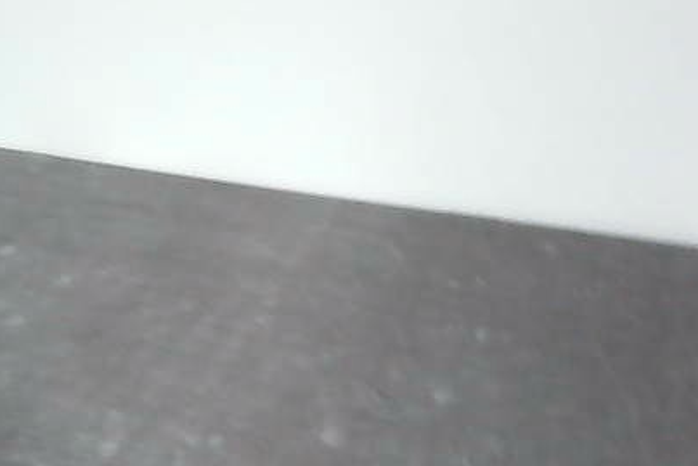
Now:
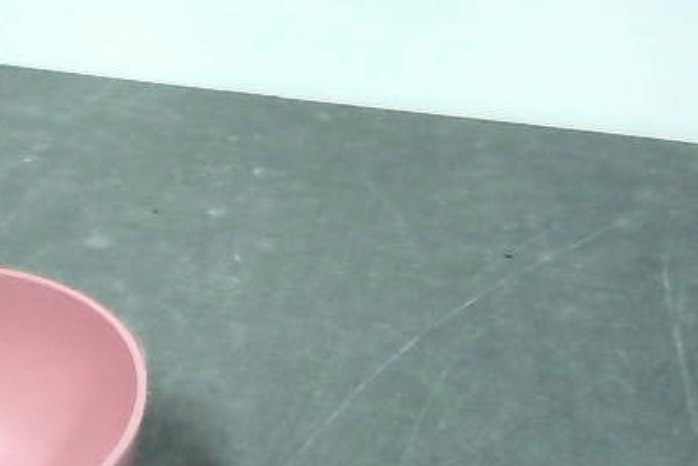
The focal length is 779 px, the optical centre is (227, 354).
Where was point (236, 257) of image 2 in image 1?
[464, 462]
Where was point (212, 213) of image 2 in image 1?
[437, 398]
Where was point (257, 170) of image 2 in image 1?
[480, 333]
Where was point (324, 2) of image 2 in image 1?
[556, 132]
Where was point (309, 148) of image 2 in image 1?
[534, 298]
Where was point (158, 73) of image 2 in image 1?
[377, 191]
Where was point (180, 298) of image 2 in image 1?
out of view
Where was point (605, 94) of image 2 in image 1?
out of view
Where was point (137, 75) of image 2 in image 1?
[356, 192]
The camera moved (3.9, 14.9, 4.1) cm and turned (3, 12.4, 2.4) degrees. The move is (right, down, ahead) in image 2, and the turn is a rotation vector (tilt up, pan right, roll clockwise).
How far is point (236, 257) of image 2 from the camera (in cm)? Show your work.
In image 1: (464, 462)
Lens distortion: small
With the camera's turn undone = (464, 462) rotated by (-3, -12.4, -2.4) degrees = (295, 492)
Disparity in y = 492 - 257 = 235 px
Pixels from centre = 492 - 354 = 138 px
Depth = (focal length × move down - pixels from centre × move ahead) / disparity = (779 × 14.9 - 138 × 4.1) / 235 = (11607.1 - 565.8) / 235 = 11041.3 / 235 = 47.0 cm
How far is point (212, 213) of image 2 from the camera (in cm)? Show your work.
In image 1: (437, 398)
Lens distortion: small
With the camera's turn undone = (437, 398) rotated by (-3, -12.4, -2.4) degrees = (266, 432)
Disparity in y = 432 - 213 = 219 px
Pixels from centre = 432 - 354 = 78 px
Depth = (focal length × move down - pixels from centre × move ahead) / disparity = (779 × 14.9 - 78 × 4.1) / 219 = (11607.1 - 319.8) / 219 = 11287.3 / 219 = 51.5 cm
